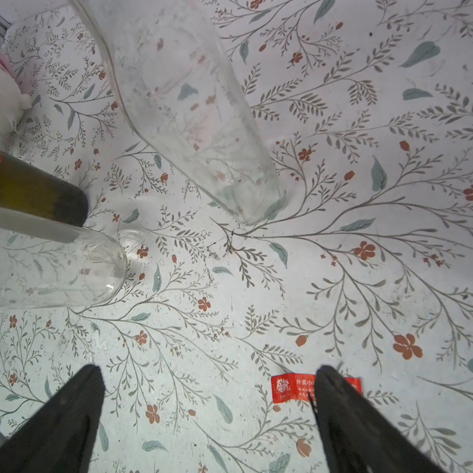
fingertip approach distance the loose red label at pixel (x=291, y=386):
0.095 m
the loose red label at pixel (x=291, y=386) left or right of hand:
right
